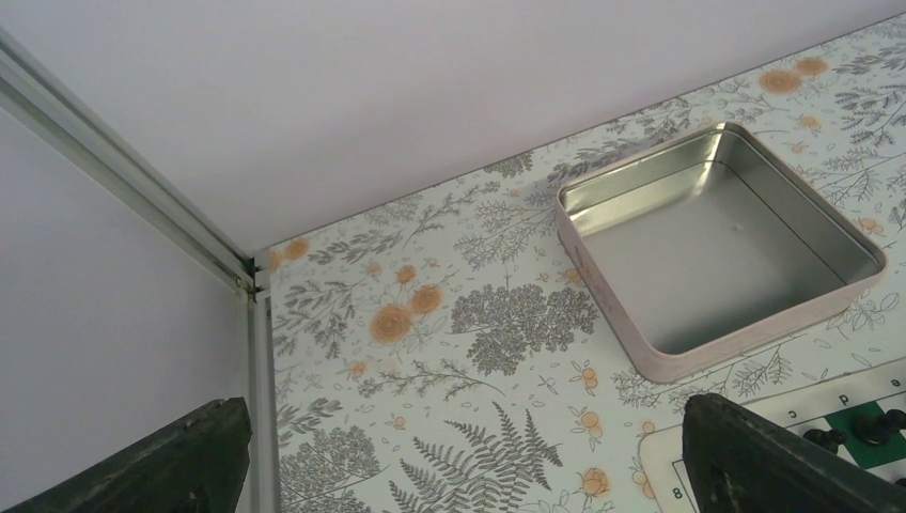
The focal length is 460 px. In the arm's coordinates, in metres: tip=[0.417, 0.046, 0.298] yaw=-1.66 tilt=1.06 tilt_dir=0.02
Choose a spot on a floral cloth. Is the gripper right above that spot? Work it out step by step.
Floral cloth: at (467, 403)
Spot straight below the gripper: below the picture
Gap right in the picture ≈ -0.057 m
Gap up in the picture ≈ 0.095 m
Picture right, in the arm's axes = (cos(yaw), sin(yaw)) = (cos(-1.66), sin(-1.66)) = (-0.089, -0.996)
Picture up, in the arm's axes = (-sin(yaw), cos(yaw)) = (0.996, -0.089)
Move = gap right × picture right + gap up × picture up = -0.057 × (-0.089, -0.996) + 0.095 × (0.996, -0.089) = (0.100, 0.048) m
Goal = tip + move = (0.417, 0.046) + (0.100, 0.048) = (0.517, 0.094) m
Distance to move = √(0.100² + 0.048²) = 0.111 m
Lined up (within 0.02 m)? 0.111 ≥ 0.02, so no
